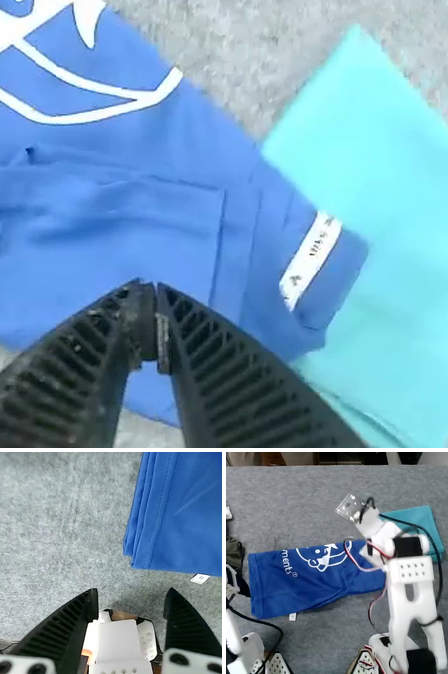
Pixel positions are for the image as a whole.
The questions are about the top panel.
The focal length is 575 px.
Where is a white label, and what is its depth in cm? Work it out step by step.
Position in the image: (311, 259)
Opposite edges: (285, 302), (332, 217)
Apparent size = √((332 − 285)² + (302 − 217)²) = 97 px
Real size ≈ 4.0 cm
Distance from the camera = focal length × real size ÷ apparent size = 575 × 4.0 ÷ 97 = 23.7 cm
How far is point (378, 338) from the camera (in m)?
0.275
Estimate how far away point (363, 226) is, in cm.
27.2
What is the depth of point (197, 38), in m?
0.254
